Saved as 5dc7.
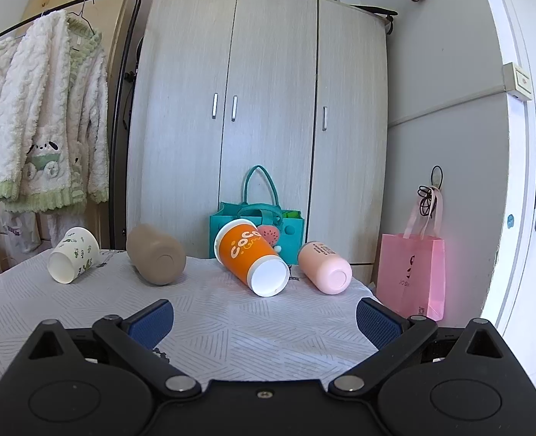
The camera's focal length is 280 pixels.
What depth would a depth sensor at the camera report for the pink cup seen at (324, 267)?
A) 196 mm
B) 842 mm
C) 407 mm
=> C)
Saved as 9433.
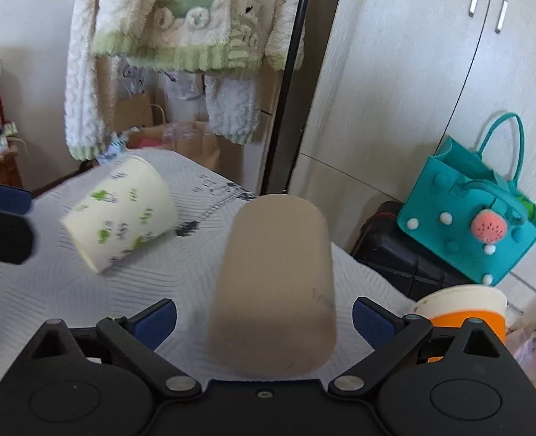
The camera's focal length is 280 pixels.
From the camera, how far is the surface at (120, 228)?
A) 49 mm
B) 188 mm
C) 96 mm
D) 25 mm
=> B)
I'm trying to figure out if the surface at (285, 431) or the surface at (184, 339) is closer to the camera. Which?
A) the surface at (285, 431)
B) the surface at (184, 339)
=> A)
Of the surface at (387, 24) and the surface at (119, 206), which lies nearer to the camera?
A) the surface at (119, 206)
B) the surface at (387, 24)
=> A)
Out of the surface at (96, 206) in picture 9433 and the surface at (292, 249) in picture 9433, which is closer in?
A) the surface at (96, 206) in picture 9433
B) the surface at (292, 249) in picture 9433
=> B)
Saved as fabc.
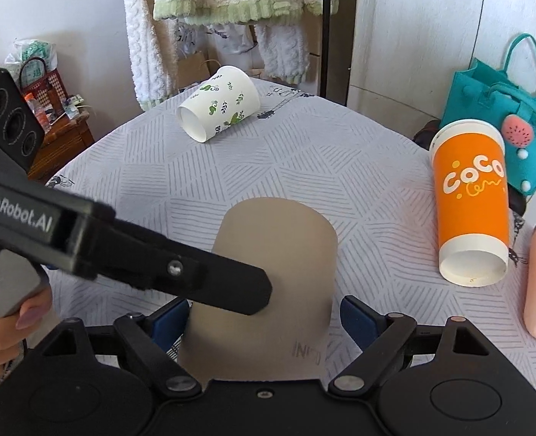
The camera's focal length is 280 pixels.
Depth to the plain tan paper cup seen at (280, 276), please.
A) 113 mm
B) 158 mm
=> A)
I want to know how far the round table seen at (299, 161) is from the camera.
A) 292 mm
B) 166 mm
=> A)
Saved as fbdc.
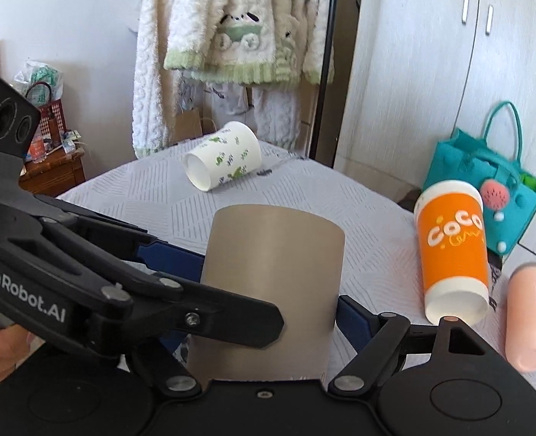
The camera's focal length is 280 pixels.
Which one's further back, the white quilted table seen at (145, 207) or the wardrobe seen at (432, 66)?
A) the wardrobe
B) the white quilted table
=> A)
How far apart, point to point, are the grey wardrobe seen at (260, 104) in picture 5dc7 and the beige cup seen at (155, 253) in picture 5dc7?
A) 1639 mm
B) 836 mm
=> B)
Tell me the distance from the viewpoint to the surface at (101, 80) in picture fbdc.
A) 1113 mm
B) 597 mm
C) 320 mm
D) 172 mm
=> A)
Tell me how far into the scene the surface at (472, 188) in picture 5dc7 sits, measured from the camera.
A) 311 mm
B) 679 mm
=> B)
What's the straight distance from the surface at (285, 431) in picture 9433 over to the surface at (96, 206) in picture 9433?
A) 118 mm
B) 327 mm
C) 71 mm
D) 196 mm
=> D)
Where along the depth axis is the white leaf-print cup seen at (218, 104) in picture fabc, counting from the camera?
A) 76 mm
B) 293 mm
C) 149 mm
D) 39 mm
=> B)
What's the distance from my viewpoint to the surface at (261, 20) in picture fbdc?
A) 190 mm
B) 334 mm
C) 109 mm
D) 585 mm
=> D)
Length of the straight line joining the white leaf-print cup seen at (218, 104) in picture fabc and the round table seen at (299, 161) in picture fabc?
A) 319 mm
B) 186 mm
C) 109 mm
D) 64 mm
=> C)
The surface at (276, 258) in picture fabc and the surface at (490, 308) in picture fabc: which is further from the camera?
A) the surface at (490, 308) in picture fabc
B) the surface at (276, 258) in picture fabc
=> A)
